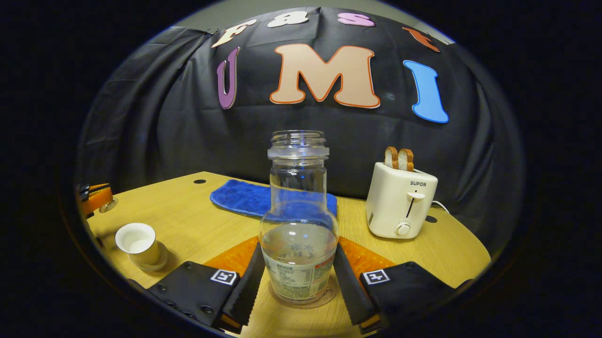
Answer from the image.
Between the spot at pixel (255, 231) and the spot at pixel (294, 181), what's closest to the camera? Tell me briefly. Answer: Should be the spot at pixel (294, 181).
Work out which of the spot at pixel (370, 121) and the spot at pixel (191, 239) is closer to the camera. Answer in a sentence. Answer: That's the spot at pixel (191, 239).
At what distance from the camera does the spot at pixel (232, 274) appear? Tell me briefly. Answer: Estimated at 6.3 centimeters.
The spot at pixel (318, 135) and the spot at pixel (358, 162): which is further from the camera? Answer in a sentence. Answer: It would be the spot at pixel (358, 162).
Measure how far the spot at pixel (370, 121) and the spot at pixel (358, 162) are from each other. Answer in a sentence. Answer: It comes to 13.3 centimeters.
